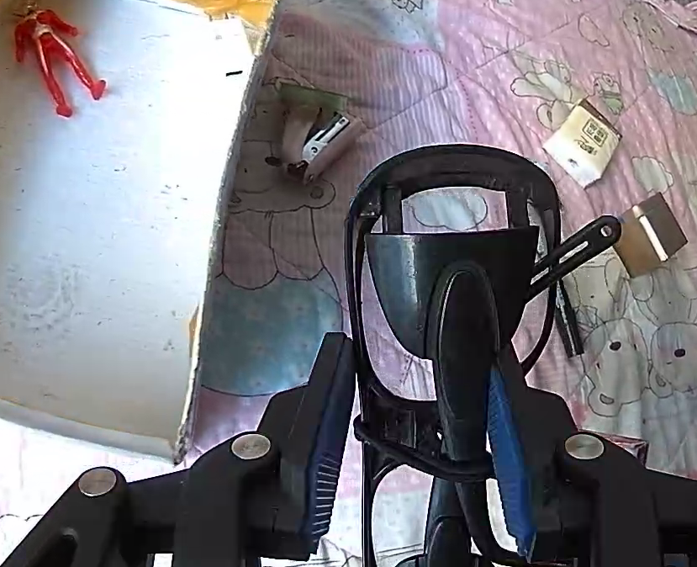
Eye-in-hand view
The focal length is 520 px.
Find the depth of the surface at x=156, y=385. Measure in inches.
10.5 in
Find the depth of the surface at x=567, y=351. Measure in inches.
13.8 in
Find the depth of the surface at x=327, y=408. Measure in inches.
3.9 in
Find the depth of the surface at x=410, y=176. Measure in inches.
5.5 in
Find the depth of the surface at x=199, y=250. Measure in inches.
11.7 in
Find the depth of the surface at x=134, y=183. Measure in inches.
11.7 in
